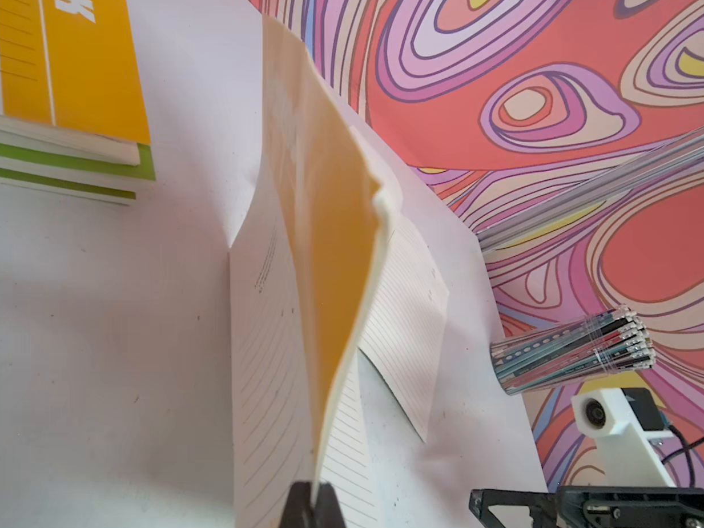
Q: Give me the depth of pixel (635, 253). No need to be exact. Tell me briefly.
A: It's about 731 millimetres away.
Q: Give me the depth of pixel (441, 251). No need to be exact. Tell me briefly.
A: It's about 626 millimetres away.
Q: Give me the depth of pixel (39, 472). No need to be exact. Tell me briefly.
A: It's about 135 millimetres away.
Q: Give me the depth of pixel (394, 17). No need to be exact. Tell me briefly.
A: It's about 510 millimetres away.
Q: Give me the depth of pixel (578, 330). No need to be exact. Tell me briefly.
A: It's about 579 millimetres away.
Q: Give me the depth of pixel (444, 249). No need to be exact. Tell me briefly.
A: It's about 641 millimetres away.
